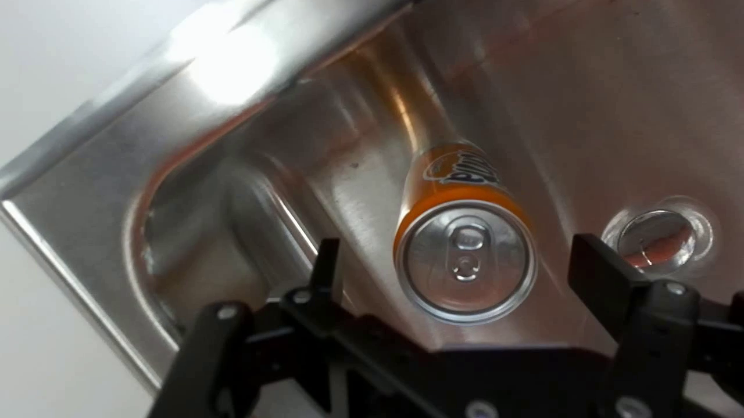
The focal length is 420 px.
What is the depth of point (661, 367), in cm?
7.8
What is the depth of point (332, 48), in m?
0.136
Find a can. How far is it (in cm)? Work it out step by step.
Position in the image: (463, 244)
Edge pixels: (393, 256), (524, 213)
Size in the image = √((524 - 393)² + (256 - 213)²) = 138 px
True size ≈ 5.2 cm
Depth = focal length × true size / size in the image = 420 × 5.2 / 138 = 15.8 cm
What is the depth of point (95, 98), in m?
0.151
